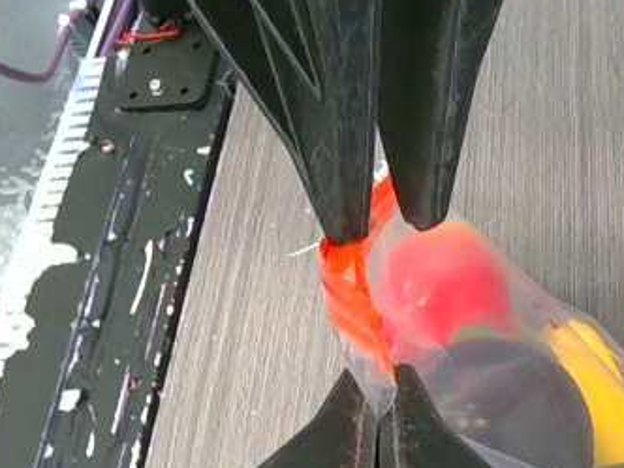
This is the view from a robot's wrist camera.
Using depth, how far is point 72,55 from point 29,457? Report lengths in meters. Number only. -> 0.310
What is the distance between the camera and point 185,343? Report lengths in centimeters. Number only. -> 43.2
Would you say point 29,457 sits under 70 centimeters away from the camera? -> yes
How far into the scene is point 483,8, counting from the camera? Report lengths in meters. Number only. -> 0.162
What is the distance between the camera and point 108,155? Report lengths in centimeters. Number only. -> 52.4
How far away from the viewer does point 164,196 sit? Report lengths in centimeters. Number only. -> 49.1
